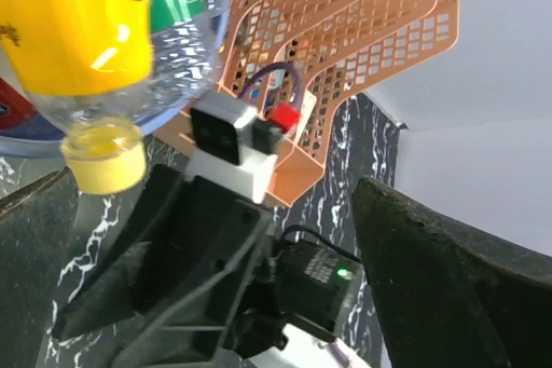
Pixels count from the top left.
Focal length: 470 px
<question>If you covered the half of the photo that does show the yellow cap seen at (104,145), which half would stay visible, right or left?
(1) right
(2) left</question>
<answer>(1)</answer>
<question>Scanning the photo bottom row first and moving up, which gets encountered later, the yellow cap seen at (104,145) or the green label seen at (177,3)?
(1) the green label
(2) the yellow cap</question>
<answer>(1)</answer>
